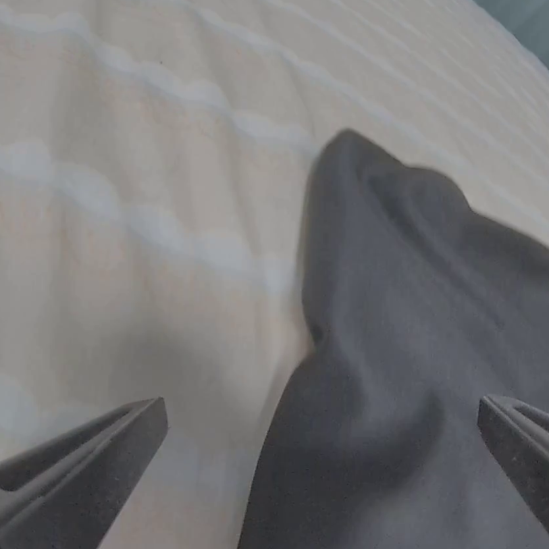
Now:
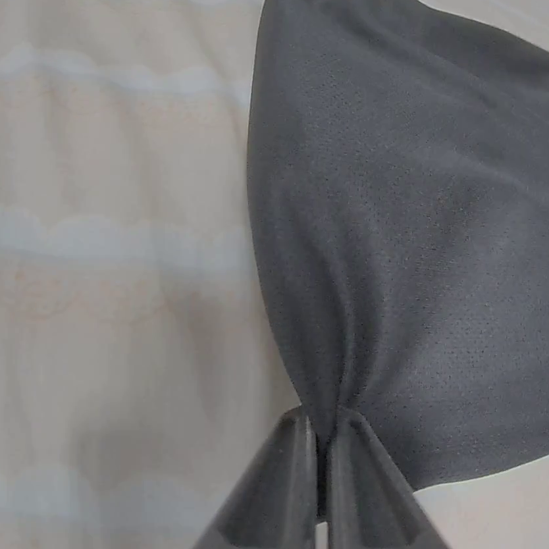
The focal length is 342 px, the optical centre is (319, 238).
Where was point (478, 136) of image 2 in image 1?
[478, 357]
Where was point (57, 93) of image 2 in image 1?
[69, 228]
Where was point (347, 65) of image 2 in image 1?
[379, 266]
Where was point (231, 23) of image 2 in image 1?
[273, 173]
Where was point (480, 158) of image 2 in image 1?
[474, 383]
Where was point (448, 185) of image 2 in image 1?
[441, 416]
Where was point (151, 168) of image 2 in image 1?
[163, 366]
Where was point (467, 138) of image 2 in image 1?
[468, 360]
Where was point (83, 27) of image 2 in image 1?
[114, 134]
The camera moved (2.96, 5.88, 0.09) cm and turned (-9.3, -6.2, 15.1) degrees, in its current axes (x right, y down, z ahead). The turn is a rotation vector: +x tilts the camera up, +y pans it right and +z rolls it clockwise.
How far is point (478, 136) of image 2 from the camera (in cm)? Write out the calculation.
Match in image 1: (478, 357)
Lens distortion: too large to triangulate
Depth by eye ≈ 15.3 cm
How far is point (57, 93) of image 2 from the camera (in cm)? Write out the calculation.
Match in image 1: (69, 228)
Lens distortion: too large to triangulate
Depth by eye ≈ 11.0 cm
